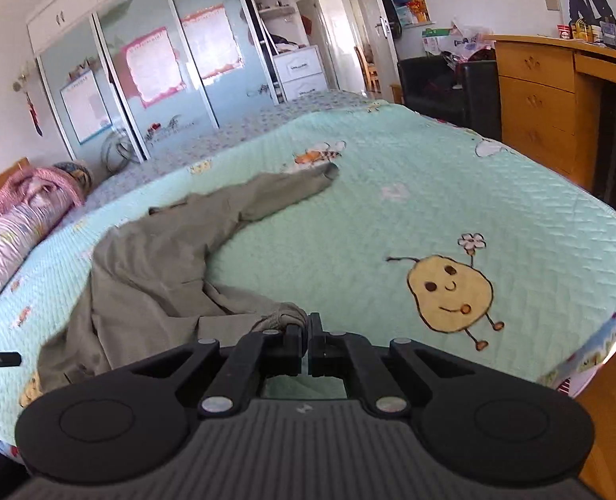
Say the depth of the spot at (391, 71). 2283 mm
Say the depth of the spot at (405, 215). 350 mm
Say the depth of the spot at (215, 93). 2136 mm
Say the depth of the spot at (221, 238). 424 mm
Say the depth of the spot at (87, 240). 707 mm
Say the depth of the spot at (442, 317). 219 mm
